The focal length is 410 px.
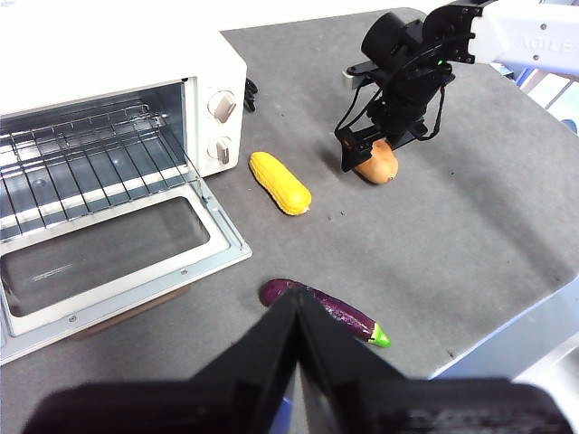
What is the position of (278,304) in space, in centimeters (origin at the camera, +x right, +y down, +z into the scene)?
(-0.5, 2.4, 11.4)

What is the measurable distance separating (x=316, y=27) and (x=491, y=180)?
1.737 feet

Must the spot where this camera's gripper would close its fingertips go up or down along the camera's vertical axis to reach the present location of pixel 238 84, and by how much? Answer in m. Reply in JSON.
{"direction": "up", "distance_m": 0.191}

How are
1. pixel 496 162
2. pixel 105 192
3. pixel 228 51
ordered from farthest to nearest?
1. pixel 496 162
2. pixel 105 192
3. pixel 228 51

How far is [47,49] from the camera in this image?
17.04 inches

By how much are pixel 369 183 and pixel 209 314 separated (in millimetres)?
343

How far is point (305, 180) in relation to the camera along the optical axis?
2.191 feet

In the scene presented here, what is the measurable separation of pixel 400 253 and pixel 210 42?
388 mm

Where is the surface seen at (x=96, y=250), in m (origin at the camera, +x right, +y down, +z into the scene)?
(-0.255, 0.042, 0.526)

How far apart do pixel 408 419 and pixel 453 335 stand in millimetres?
551

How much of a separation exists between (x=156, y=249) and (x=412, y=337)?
1.169 feet

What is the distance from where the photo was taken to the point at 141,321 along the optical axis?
0.484 meters

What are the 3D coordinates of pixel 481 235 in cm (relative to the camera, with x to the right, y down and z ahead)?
(30.0, 2.9, 66.8)

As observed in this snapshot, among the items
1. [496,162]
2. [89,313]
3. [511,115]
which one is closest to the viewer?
[89,313]

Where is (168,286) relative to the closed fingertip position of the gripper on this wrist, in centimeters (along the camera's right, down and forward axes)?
(-14.6, 4.8, 34.4)

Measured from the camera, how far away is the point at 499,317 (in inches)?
22.83

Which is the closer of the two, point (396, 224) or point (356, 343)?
point (356, 343)

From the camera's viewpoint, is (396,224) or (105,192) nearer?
(105,192)

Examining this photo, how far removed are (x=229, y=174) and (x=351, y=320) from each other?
298 millimetres

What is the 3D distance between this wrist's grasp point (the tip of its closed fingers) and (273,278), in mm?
432

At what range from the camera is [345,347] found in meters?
0.090

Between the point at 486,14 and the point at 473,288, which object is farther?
the point at 473,288

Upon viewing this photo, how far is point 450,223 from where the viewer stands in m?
0.670

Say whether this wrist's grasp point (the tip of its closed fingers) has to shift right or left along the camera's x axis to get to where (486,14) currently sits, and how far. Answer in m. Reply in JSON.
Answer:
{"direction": "right", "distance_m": 0.198}

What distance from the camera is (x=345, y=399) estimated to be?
62 mm

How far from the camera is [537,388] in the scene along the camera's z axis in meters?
0.055

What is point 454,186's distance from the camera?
2.376ft
